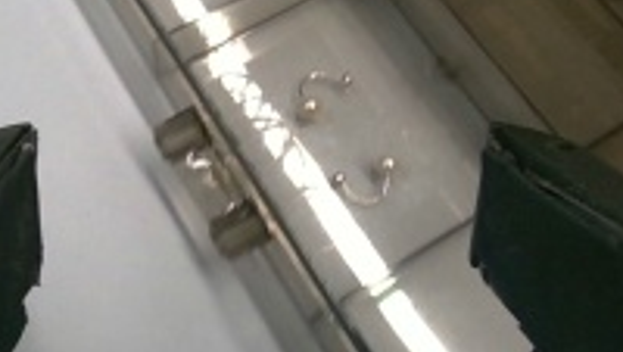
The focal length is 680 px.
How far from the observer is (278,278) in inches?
6.24

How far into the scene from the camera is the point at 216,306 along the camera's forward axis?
154 mm

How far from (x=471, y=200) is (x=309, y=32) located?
0.059 meters

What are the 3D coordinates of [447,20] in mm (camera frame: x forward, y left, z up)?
(189, -36, 42)

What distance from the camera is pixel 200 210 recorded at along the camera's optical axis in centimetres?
16.1

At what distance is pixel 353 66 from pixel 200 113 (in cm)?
5.0

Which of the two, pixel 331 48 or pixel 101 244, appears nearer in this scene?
pixel 101 244

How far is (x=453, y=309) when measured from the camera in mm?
164

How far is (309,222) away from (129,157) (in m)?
0.047

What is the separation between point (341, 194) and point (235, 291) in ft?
0.115

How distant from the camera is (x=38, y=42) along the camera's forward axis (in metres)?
0.169

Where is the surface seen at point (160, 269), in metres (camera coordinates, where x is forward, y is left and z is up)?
(0.155, 0.035, -0.022)

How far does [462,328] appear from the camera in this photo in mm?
163

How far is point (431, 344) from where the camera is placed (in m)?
0.160

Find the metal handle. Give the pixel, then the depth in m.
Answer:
[210,179], 0.155 m

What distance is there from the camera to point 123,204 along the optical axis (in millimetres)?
158

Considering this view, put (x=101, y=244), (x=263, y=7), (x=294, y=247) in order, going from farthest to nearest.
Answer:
(x=263, y=7) → (x=101, y=244) → (x=294, y=247)
